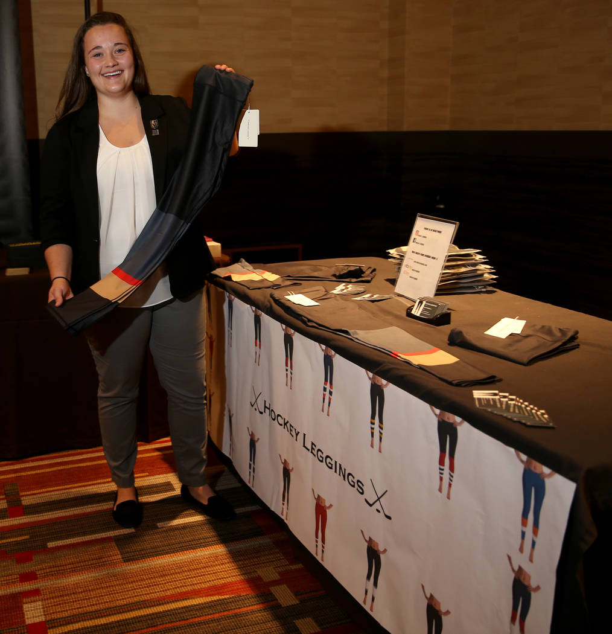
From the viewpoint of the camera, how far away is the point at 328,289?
236 centimetres

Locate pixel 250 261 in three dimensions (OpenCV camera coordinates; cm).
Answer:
(-37, -37, 465)

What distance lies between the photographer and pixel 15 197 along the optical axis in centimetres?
352

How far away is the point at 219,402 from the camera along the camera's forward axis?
278 cm

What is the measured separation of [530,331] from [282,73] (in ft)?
10.5

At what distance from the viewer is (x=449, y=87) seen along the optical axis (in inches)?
178

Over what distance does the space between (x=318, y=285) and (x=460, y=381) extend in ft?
3.29

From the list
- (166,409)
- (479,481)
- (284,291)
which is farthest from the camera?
(166,409)

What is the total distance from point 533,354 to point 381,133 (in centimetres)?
347

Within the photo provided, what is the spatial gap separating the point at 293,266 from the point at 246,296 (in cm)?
39

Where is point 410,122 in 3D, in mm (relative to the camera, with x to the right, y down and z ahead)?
(686, -1279, 4582)

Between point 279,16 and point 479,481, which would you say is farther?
point 279,16

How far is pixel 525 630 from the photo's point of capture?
1248 millimetres

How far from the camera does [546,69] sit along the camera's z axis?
369 cm

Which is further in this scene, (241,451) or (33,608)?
(241,451)

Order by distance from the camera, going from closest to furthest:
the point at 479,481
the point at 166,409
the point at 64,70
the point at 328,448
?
the point at 479,481, the point at 328,448, the point at 166,409, the point at 64,70

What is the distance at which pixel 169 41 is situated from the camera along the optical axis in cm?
411

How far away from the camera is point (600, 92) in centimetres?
338

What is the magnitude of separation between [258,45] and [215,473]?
2.78 m

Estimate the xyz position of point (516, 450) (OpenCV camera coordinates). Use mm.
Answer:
(378, 239, 1248)

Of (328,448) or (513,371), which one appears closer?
(513,371)

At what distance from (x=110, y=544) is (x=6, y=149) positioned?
6.94 feet

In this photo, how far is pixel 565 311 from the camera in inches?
79.8
